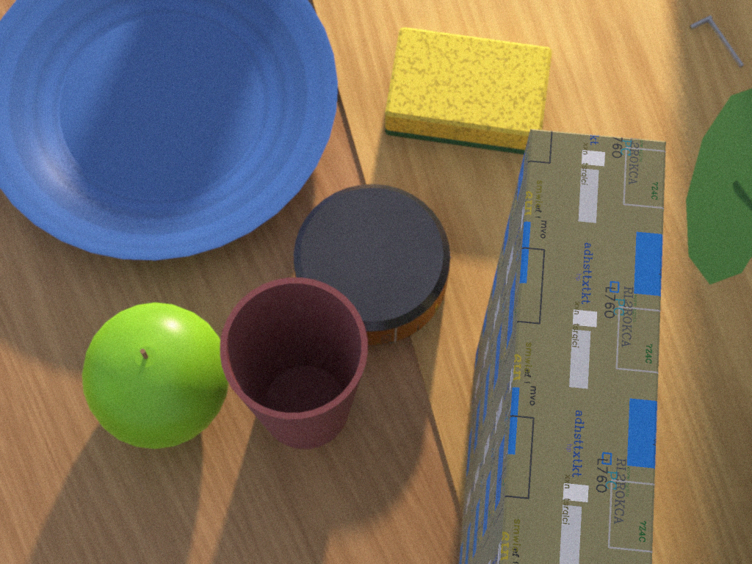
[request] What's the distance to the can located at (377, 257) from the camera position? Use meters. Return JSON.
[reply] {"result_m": 0.739}
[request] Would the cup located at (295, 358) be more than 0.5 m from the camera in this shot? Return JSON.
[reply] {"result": true}
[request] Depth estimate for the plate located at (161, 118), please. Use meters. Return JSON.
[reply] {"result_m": 0.804}
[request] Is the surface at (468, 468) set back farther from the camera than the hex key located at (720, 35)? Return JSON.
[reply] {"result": false}
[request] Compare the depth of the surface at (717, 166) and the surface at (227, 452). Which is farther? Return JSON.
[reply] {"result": "surface at (227, 452)"}
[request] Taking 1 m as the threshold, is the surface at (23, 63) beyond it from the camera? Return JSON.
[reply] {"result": false}
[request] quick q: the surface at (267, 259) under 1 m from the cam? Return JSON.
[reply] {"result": true}
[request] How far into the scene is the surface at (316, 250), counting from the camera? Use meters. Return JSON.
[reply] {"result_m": 0.741}
